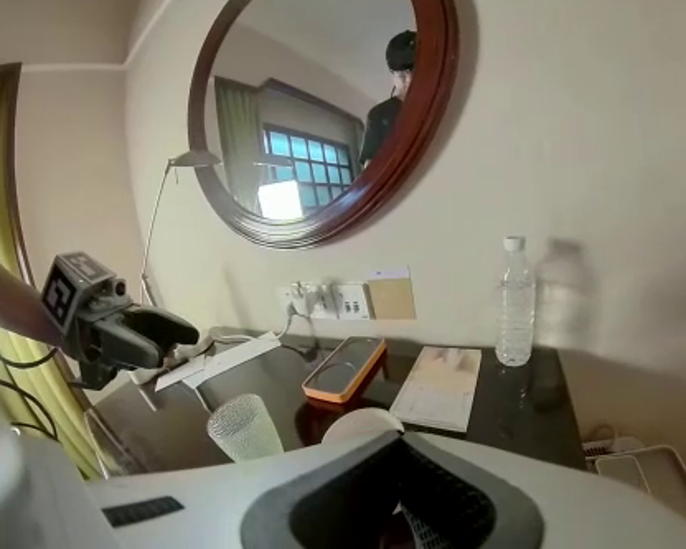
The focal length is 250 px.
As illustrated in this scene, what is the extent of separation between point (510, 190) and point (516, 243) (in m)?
0.10

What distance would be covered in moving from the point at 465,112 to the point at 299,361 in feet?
1.98

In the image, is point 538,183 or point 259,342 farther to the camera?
point 259,342

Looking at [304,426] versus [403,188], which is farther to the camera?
[403,188]

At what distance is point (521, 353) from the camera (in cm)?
33.0

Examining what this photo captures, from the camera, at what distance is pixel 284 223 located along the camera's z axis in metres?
0.61

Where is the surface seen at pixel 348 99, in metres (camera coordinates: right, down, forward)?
(-0.003, -0.343, 0.450)

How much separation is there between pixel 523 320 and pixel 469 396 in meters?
0.15

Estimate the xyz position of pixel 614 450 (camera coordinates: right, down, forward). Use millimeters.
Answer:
(515, 345, 225)

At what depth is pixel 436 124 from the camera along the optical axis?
0.37 metres

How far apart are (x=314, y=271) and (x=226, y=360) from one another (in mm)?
351

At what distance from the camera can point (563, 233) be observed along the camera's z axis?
11.99 inches

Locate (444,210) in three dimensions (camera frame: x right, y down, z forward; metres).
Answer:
(0.176, -0.119, 0.413)

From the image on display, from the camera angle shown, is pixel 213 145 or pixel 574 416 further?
pixel 213 145

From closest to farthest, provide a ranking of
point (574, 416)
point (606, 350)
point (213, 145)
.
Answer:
point (574, 416) < point (606, 350) < point (213, 145)

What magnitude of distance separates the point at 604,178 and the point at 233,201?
33.27 inches

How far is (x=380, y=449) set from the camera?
0.282 feet

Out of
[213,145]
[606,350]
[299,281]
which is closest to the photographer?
[606,350]

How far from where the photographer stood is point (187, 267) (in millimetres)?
1024

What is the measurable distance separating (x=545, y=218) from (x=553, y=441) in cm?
34.0

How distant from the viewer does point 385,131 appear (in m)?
0.42

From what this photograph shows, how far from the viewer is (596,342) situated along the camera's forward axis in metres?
0.30

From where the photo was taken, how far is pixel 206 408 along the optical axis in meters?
0.47
